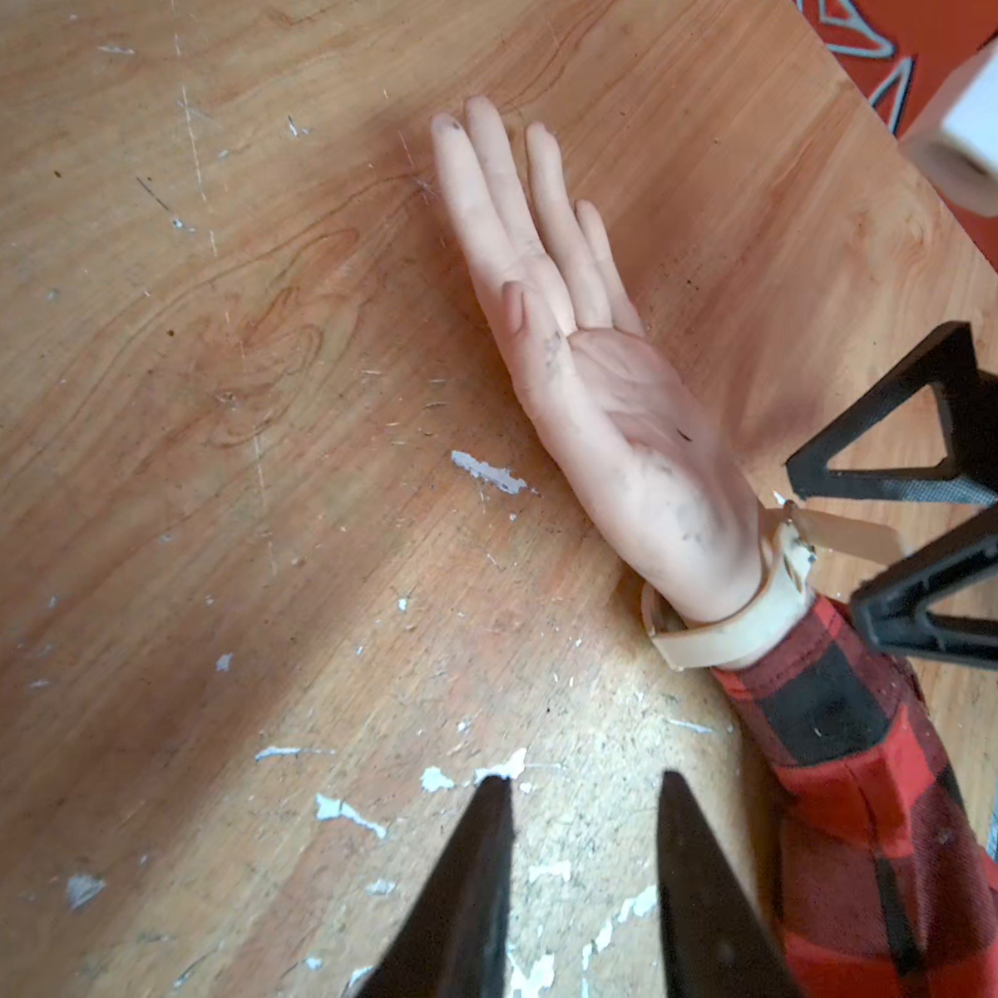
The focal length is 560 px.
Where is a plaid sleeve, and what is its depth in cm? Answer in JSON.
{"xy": [895, 891], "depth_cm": 18.6}
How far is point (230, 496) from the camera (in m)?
0.157
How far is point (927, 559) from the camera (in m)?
0.142
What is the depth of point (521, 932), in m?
0.167
